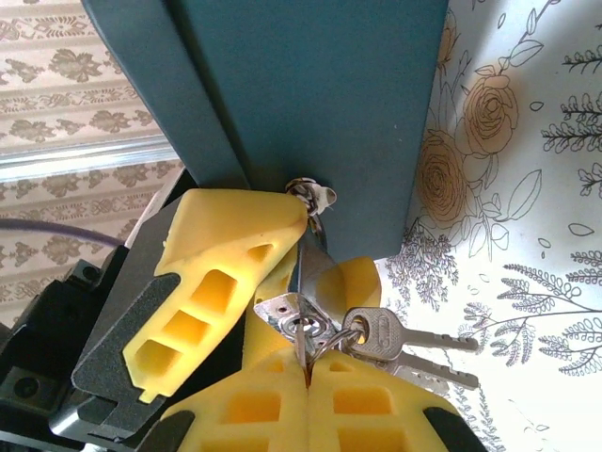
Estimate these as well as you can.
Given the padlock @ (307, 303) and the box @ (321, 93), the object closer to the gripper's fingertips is the padlock.
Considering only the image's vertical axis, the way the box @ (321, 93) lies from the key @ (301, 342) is up.
